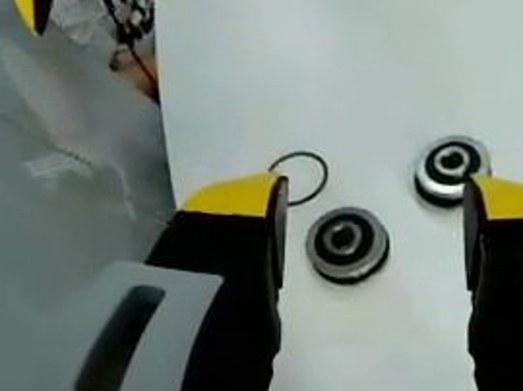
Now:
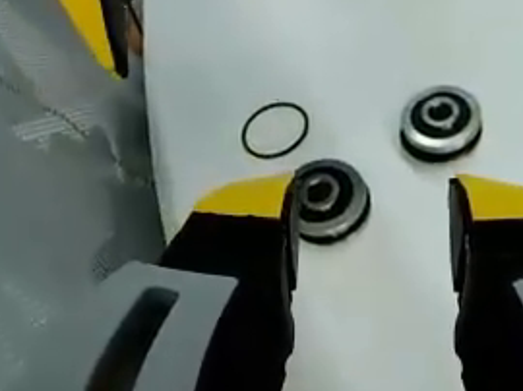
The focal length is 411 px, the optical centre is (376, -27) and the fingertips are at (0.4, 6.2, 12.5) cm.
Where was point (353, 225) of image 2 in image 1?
[373, 268]
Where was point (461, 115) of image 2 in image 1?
[472, 163]
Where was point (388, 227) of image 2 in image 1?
[405, 270]
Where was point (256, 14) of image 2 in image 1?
[269, 60]
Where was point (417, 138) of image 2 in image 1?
[431, 185]
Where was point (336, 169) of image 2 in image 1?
[357, 216]
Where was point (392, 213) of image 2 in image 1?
[409, 257]
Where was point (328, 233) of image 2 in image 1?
[350, 275]
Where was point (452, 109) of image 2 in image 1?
[462, 157]
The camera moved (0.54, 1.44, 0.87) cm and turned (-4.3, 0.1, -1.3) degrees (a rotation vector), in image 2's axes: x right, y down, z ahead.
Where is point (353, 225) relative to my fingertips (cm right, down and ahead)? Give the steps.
Same point in image 1: (373, 268)
Lens distortion: too large to triangulate
Depth by eye ~ 15.9 cm
Right of the camera ~ -1.0 cm
Down from the camera ~ 11.3 cm
Offset = (right, down, depth) - fingertips = (-1.0, 11.3, 15.9) - (0.4, 6.2, 12.5) = (-1.4, 5.1, 3.4) cm
Is that point where the fingertips would close? no
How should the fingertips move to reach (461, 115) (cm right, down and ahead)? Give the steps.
Same point in image 1: (472, 163)
Lens distortion: too large to triangulate
Depth by eye ~ 19.4 cm
Right of the camera ~ 4.3 cm
Down from the camera ~ 7.1 cm
Offset = (right, down, depth) - fingertips = (4.3, 7.1, 19.4) - (0.4, 6.2, 12.5) = (3.9, 0.9, 6.9) cm
Is that point where the fingertips would close? no
